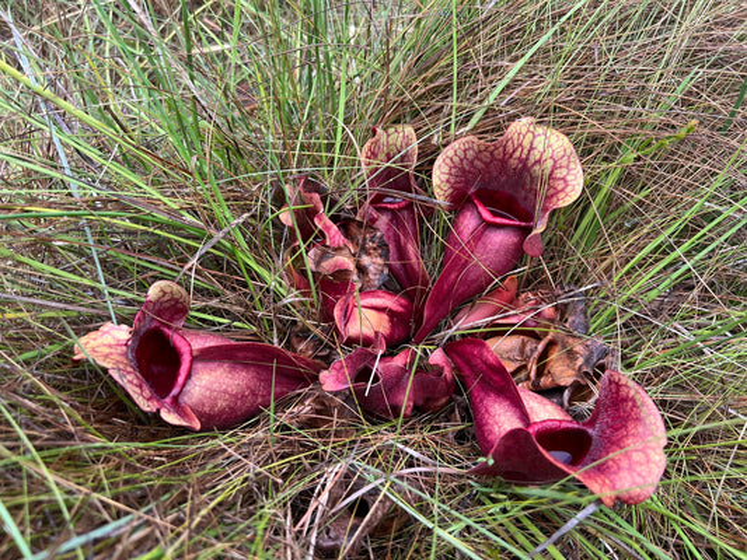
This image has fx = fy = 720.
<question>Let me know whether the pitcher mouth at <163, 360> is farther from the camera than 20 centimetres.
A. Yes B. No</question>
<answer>A</answer>
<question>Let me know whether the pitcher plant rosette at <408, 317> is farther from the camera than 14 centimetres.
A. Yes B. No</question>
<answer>A</answer>
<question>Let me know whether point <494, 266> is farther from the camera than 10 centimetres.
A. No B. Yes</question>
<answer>B</answer>
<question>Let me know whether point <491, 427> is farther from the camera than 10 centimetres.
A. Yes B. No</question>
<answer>A</answer>
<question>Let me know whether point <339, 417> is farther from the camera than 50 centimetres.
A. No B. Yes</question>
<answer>A</answer>
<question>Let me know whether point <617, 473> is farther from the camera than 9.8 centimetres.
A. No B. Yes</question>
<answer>B</answer>
